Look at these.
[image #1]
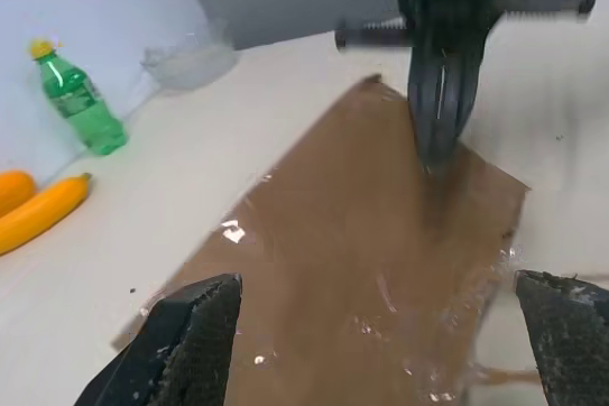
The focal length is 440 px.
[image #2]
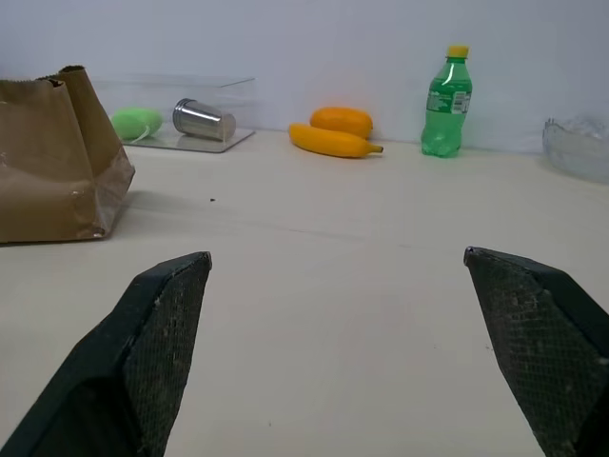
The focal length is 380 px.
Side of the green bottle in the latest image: right.
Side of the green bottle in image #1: left.
